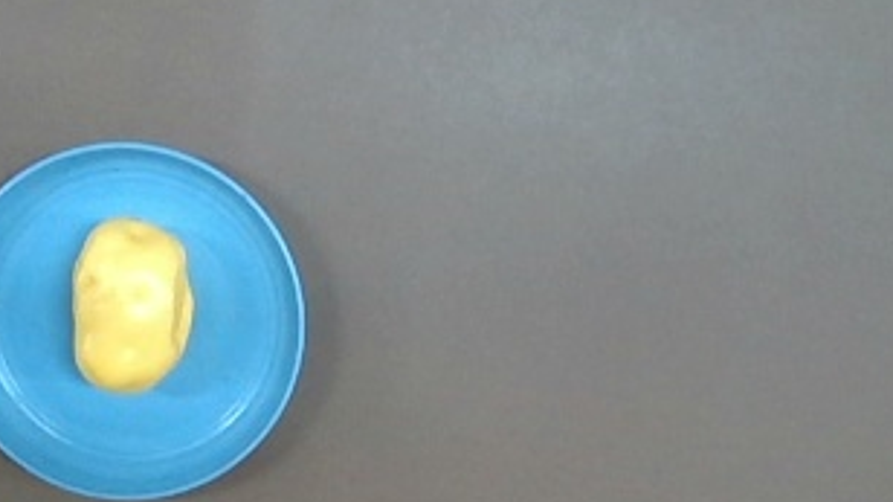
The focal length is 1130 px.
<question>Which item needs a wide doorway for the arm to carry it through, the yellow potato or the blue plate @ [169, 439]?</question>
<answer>The blue plate.</answer>
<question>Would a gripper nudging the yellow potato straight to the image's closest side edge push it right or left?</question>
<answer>Left.</answer>
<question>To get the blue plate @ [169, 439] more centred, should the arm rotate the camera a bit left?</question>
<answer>Yes.</answer>
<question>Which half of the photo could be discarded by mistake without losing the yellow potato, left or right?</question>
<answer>Right.</answer>
